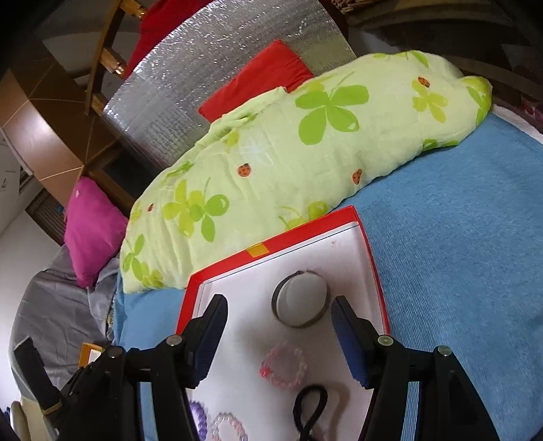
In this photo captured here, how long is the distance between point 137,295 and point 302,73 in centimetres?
84.2

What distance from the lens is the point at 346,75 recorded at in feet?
0.743

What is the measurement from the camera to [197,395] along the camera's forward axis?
187mm

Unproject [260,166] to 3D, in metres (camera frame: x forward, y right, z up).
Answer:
(0.268, -0.014, 0.069)

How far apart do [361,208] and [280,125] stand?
0.471ft

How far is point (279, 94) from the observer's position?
46.4 cm

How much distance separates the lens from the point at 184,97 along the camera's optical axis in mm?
707

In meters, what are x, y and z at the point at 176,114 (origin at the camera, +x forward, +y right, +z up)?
(0.755, -0.395, 0.453)

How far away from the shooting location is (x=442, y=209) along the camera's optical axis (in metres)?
0.169

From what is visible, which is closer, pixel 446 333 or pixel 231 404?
pixel 446 333

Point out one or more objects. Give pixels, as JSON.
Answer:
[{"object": "bangle", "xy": [300, 303]}]

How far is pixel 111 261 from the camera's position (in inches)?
25.53

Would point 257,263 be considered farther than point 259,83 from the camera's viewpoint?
No

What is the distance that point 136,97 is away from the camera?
0.663 meters

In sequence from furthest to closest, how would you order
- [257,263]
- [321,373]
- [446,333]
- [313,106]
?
[257,263]
[313,106]
[321,373]
[446,333]

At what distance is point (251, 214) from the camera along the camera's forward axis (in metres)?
0.283

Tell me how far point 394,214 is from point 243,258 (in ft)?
0.629

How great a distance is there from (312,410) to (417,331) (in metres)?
0.105
